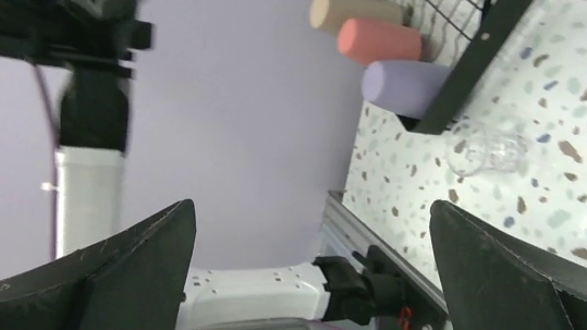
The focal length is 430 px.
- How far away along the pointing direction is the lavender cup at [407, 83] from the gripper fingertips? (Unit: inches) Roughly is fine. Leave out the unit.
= 13
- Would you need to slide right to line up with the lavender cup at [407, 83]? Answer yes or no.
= Yes
